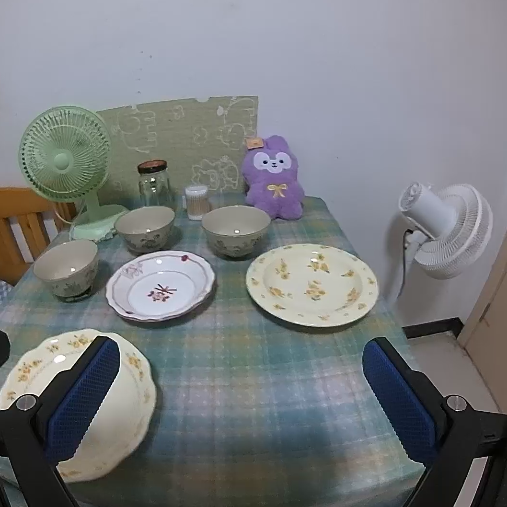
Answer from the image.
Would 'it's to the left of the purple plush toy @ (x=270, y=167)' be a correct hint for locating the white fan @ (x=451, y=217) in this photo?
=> no
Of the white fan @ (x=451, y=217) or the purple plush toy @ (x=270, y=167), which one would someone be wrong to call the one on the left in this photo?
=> the white fan
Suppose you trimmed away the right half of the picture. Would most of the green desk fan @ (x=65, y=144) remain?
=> yes
